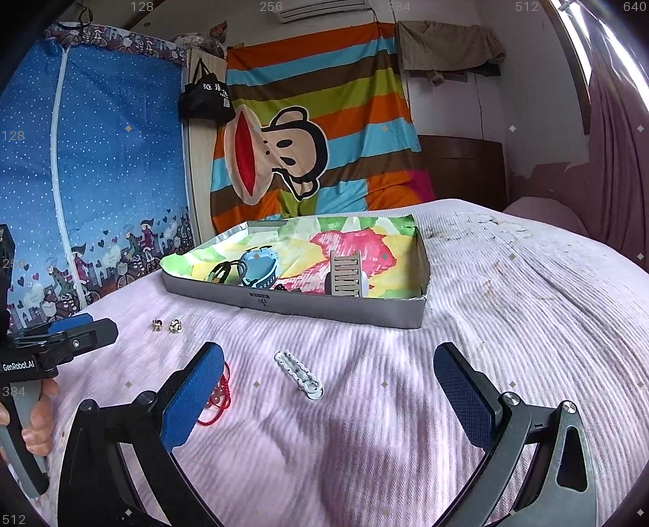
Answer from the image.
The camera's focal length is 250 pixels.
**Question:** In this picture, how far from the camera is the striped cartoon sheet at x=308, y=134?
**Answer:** 142 cm

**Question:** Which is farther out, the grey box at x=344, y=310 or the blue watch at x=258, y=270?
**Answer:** The blue watch

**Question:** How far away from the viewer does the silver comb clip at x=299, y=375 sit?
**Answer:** 18 cm

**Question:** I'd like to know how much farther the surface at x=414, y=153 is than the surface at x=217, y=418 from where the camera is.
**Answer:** 119 cm

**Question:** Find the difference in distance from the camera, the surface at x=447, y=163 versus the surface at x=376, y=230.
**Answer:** 95 cm

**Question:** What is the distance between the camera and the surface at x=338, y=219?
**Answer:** 45 cm

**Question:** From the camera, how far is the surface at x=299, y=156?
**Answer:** 143 cm

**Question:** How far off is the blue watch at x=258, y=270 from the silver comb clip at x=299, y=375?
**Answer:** 17 cm

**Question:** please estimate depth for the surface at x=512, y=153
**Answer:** 117 cm

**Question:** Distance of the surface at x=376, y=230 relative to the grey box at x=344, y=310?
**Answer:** 23 cm

